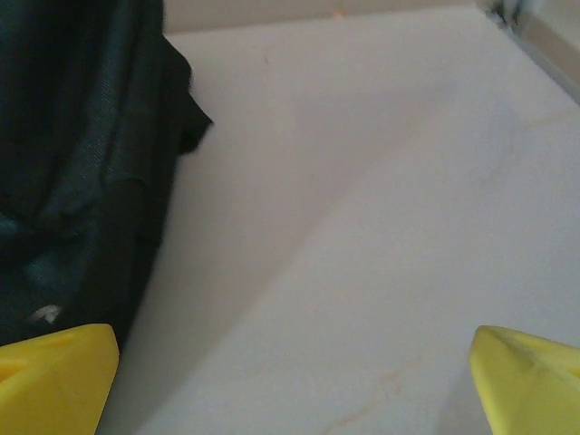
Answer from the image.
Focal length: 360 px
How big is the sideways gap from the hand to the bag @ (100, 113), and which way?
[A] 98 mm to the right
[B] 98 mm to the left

B

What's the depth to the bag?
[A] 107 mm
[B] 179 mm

B

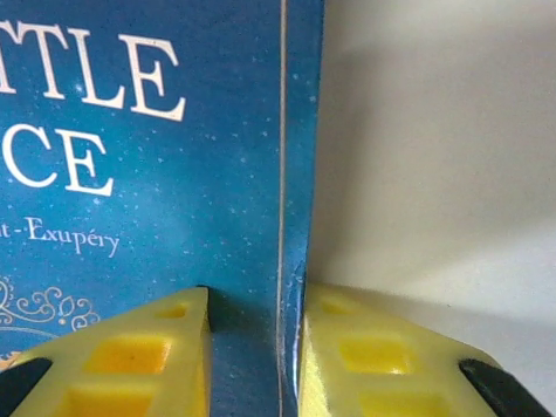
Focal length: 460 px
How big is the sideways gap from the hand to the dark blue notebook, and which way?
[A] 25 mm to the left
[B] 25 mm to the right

A

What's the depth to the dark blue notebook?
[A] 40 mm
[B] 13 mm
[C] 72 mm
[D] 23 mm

C

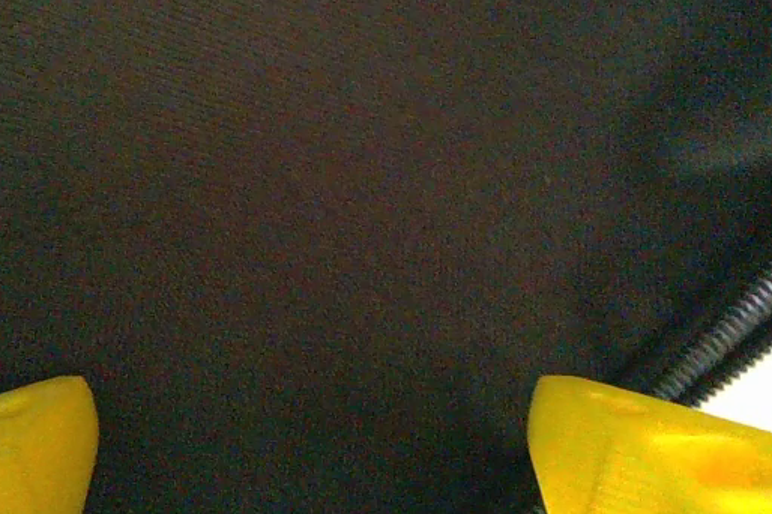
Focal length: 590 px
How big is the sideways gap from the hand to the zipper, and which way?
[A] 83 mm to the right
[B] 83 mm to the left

A

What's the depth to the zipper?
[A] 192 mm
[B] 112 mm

B

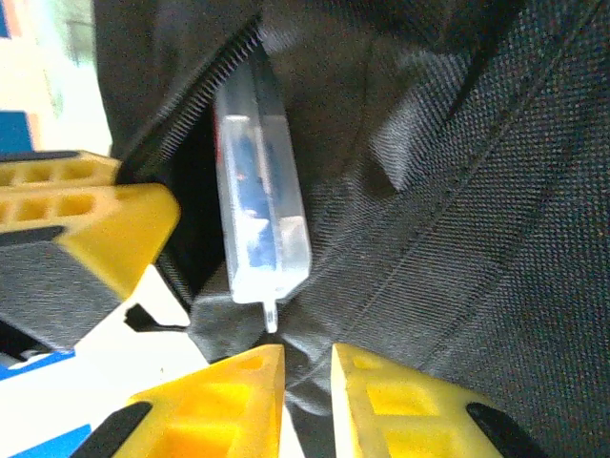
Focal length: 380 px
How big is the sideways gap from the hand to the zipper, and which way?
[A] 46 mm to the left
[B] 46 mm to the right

A

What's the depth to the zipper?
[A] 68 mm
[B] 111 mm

B

